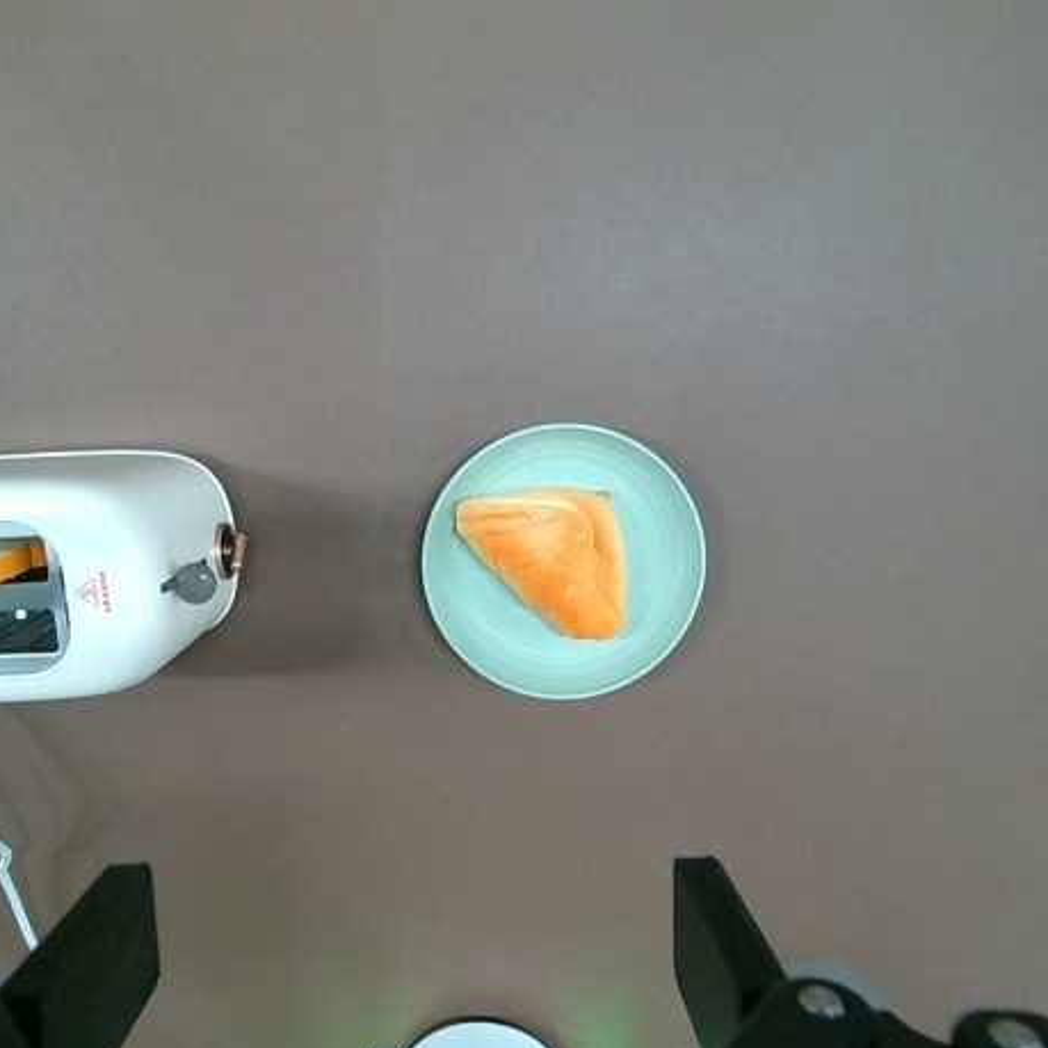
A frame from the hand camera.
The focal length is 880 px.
If you covered the left half of this photo with your hand, would most of the toaster near x=131, y=581 still be visible?

no

If a printed copy of the photo were rotated by 180 degrees once, where would the toaster near x=131, y=581 be, left or right?

right

